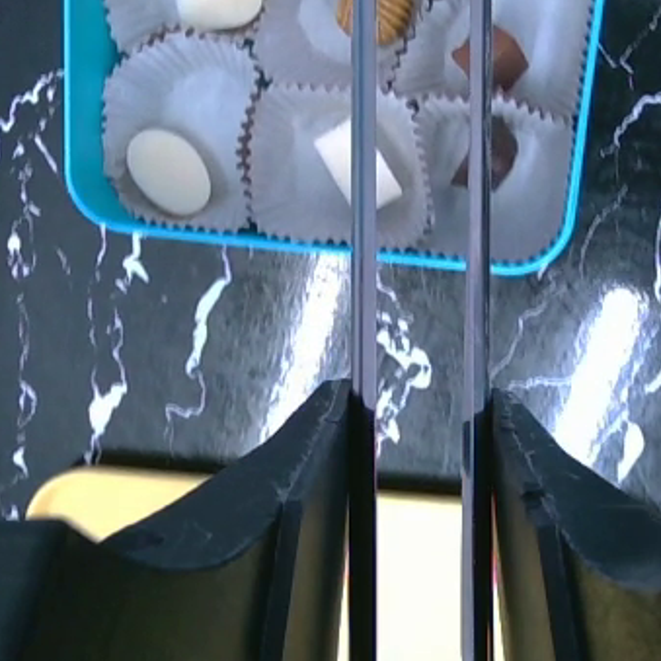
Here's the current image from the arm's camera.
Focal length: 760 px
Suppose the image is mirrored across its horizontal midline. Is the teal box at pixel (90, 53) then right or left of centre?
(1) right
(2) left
(2)
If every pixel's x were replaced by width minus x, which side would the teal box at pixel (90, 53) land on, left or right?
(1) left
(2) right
(2)
